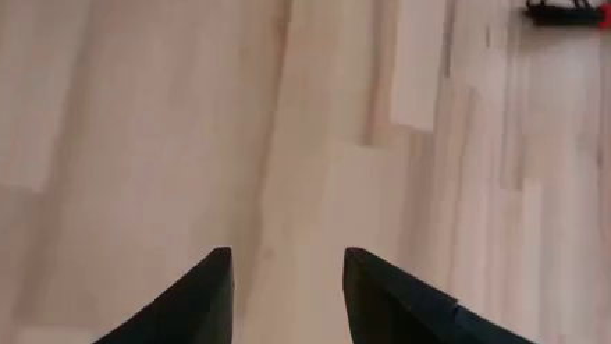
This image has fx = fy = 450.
From where the picture was taken, the point at <507, 245> is about 388 millimetres away.
Measured from the camera, the point at <107, 220> is 262 millimetres away.
Of the point at <337, 314> and the point at <475, 212>, the one in front from the camera's view is the point at <337, 314>.
Taking depth into account, the point at <359, 88> and the point at <507, 245> are 179 millimetres apart.
Weighing the point at <359, 88> against the point at <166, 50> for camera distance, the nearer is the point at <166, 50>.
The point at <203, 10> sits 314 millimetres from the camera.
